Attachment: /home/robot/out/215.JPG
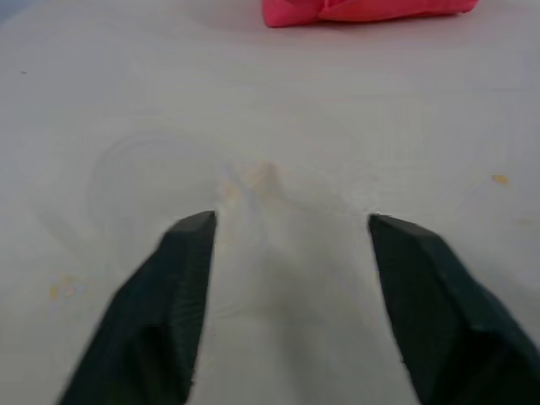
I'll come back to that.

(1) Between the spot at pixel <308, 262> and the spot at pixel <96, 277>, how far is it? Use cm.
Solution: 8.4
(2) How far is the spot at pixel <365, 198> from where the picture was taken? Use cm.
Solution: 15.9
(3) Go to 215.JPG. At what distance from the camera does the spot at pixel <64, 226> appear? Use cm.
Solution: 15.4
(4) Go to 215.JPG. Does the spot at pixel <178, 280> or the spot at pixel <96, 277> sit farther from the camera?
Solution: spot at pixel <96, 277>
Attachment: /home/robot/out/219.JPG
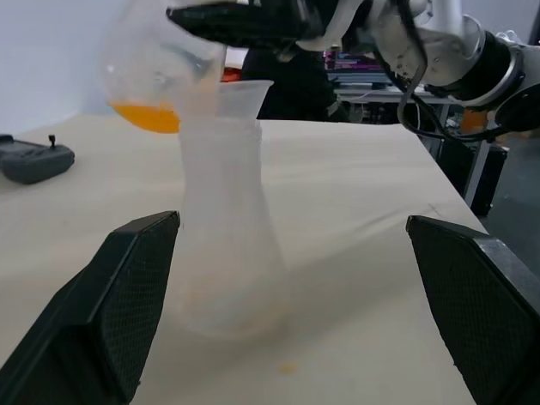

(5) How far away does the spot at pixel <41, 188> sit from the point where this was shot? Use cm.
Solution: 45.1
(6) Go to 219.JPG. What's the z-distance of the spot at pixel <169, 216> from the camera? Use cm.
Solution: 9.5
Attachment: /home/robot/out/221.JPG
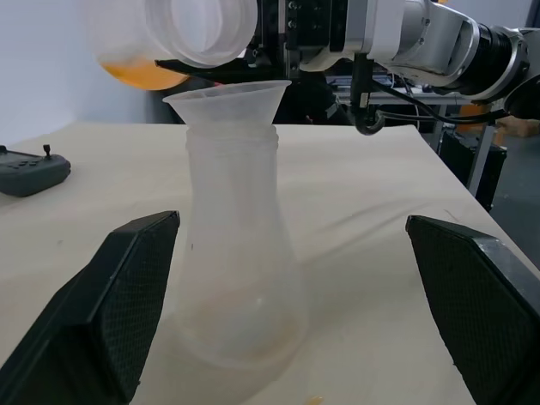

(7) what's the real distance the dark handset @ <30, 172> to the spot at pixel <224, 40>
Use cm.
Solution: 41.4
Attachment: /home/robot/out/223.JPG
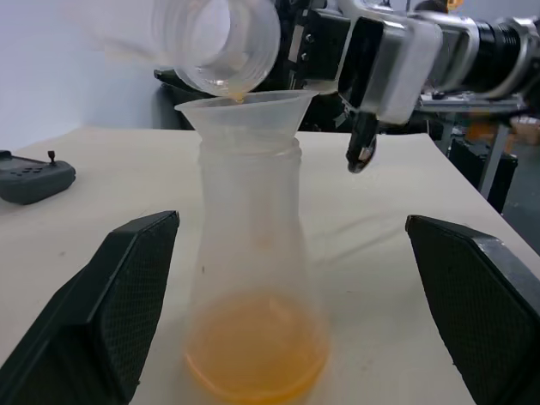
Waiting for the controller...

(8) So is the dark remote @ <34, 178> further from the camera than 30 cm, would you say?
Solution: Yep
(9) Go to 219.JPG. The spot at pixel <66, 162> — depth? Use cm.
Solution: 50.1
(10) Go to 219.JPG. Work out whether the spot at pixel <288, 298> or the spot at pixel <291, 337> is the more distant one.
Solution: spot at pixel <288, 298>
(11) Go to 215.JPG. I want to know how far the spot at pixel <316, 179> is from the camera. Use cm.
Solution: 17.1
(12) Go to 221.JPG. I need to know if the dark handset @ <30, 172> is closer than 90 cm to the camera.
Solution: Yep
